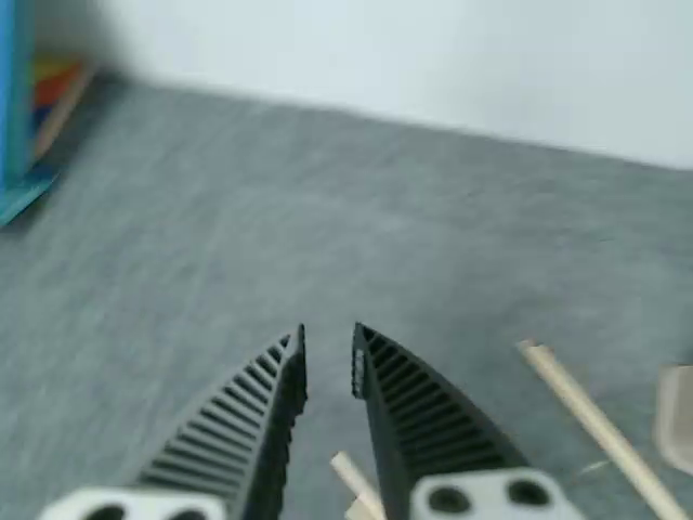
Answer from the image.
[request] Measured from the camera, is the spot at (214, 143) farther than the spot at (48, 329)?
[reply] yes
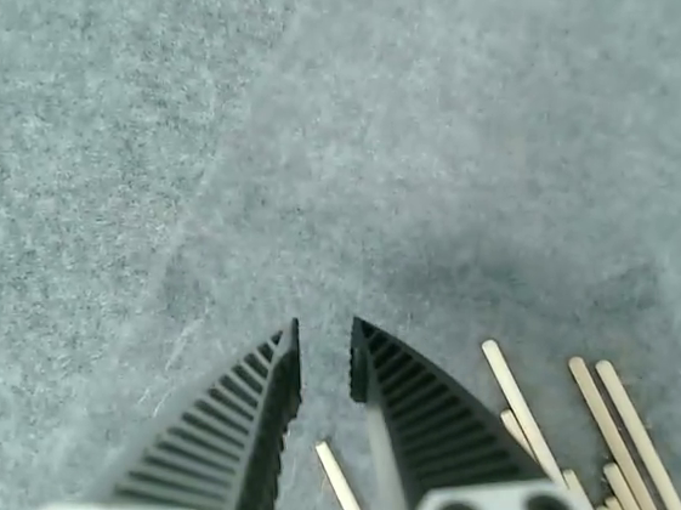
[request] Measured from the camera, is the spot at (625, 100) farther than the spot at (105, 496)?
[reply] yes
